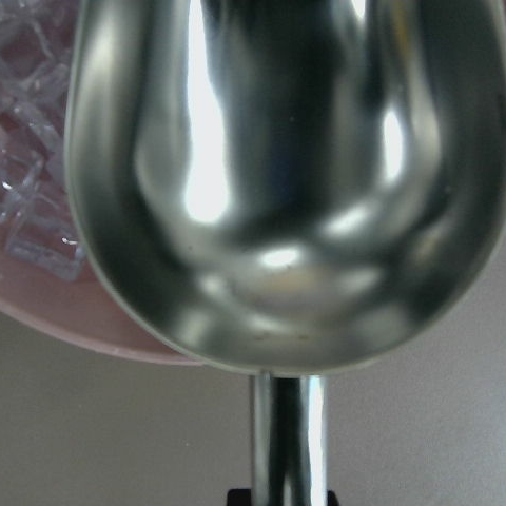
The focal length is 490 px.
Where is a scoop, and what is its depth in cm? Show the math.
Pixel: (293, 169)
Opposite edges: (88, 253), (489, 253)
Size in pixels = 489 - 88 = 401 px
Physical size ≈ 9.9 cm
Distance from the camera = focal length · physical size / size in pixels = 490 · 9.9 / 401 = 12.1 cm
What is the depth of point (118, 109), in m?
0.11
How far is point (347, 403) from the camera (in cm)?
27.8
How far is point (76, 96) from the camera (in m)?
0.11
